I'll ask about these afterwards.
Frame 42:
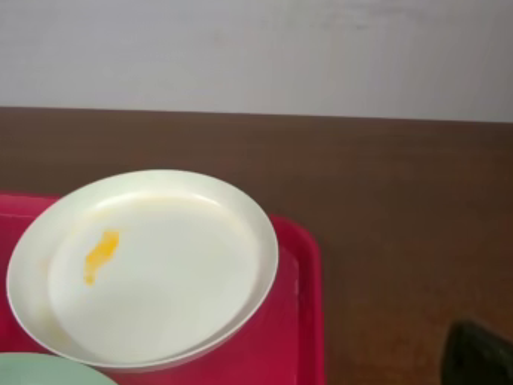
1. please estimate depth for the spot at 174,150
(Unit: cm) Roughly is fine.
53 cm
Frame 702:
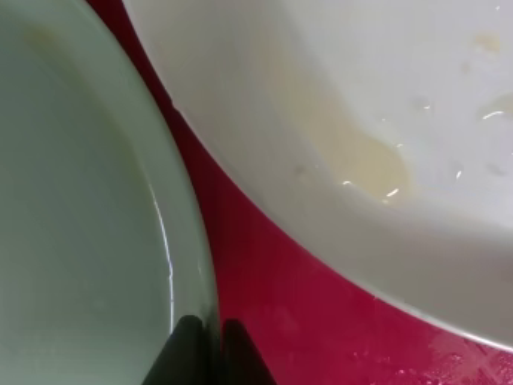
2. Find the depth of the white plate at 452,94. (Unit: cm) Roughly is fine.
9 cm
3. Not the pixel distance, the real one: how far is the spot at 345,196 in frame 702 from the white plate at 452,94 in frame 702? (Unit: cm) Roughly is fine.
3 cm
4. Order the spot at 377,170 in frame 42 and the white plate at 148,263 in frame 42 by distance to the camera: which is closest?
The white plate at 148,263 in frame 42
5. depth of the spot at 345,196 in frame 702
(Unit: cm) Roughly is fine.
10 cm
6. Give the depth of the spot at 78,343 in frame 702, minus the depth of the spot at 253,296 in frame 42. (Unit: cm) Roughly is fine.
-22 cm
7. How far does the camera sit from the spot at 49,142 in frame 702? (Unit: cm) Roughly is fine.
10 cm
